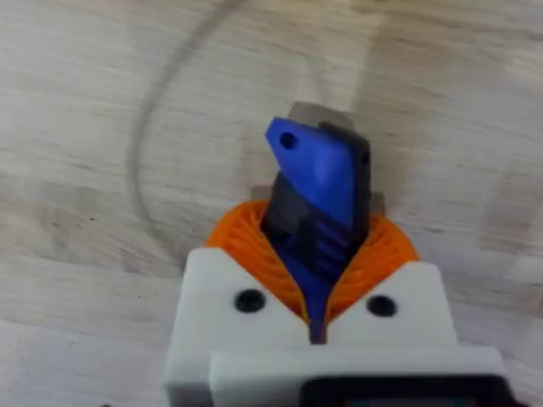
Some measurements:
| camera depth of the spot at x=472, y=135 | 7 inches |
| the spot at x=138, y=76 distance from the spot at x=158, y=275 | 4 inches |
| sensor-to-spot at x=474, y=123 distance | 7 inches |
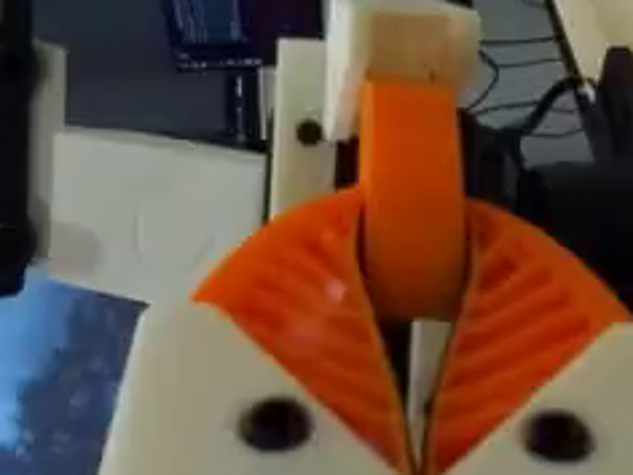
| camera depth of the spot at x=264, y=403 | 6 inches |
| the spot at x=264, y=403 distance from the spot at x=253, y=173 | 7 inches |
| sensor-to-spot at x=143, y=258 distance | 13 inches |
